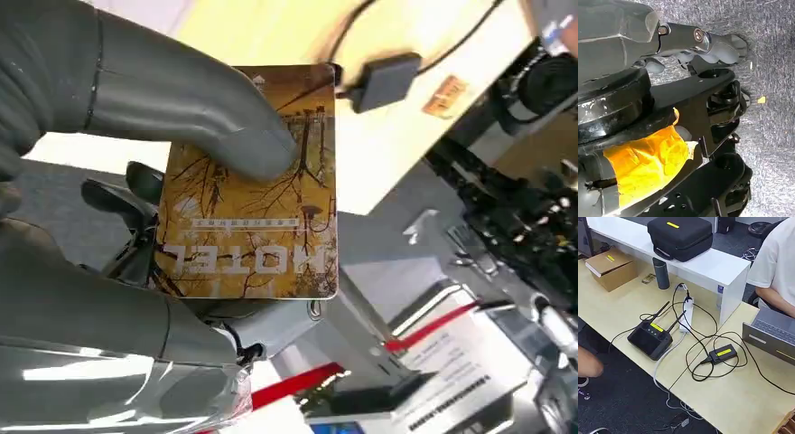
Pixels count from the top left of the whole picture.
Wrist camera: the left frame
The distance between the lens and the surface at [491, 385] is 6.76 meters.
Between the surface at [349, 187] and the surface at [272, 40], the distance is 0.29 meters.
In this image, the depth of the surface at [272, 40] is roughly 0.29 meters.
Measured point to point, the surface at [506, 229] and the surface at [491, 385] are 6.18 meters apart.
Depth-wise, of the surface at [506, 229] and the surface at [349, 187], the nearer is the surface at [349, 187].
